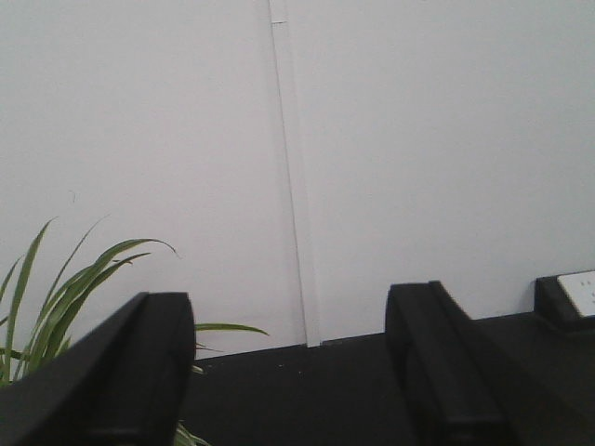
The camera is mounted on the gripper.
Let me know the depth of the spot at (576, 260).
0.891m

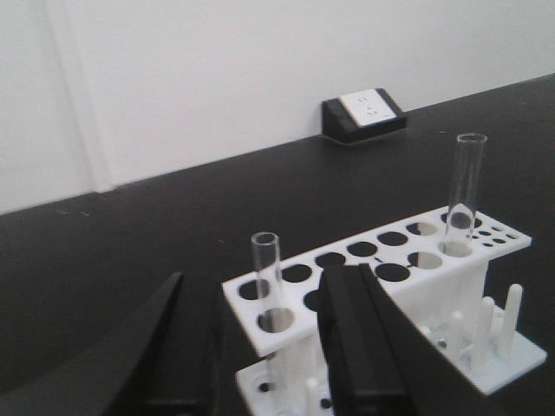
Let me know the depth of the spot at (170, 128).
0.737m

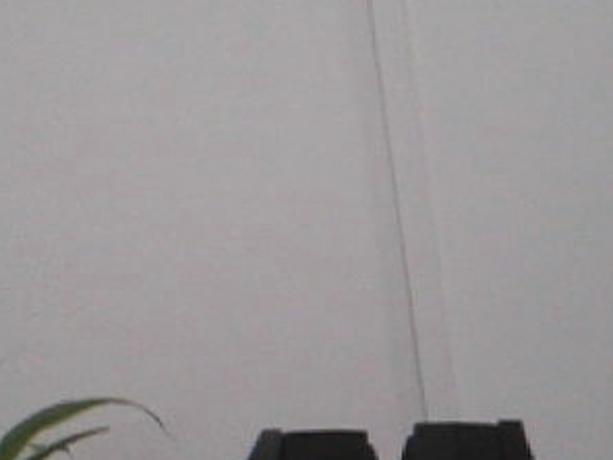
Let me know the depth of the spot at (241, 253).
0.809m

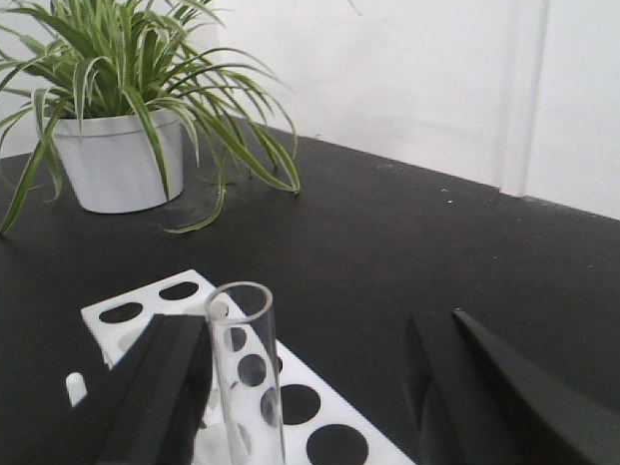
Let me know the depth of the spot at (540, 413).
0.074m

